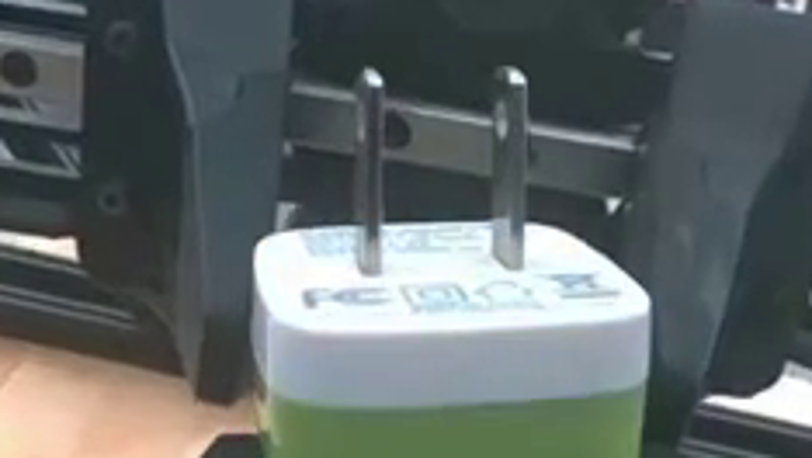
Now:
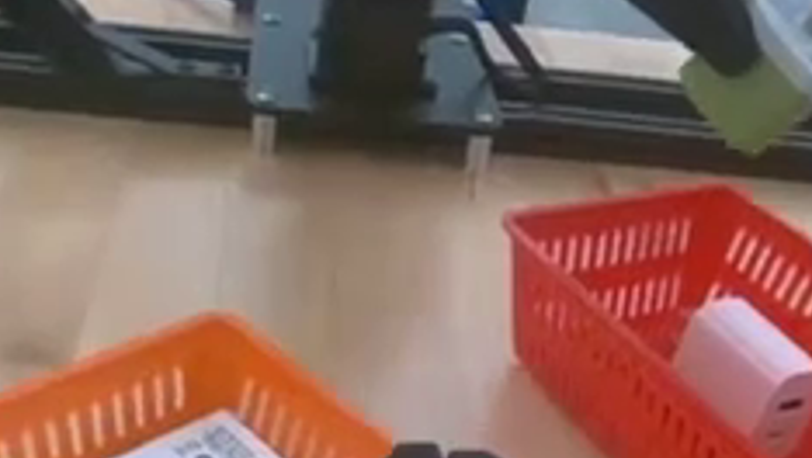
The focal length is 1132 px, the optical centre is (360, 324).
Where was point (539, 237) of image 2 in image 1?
out of view
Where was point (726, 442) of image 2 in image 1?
out of view
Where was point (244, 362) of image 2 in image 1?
out of view
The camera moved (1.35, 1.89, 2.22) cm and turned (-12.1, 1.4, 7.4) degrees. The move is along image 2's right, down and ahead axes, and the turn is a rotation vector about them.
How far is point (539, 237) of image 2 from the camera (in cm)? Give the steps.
In image 1: out of view, so can't triangulate
Depth ≈ 41.6 cm
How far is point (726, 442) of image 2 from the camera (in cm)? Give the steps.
In image 1: out of view, so can't triangulate
Depth ≈ 32.8 cm
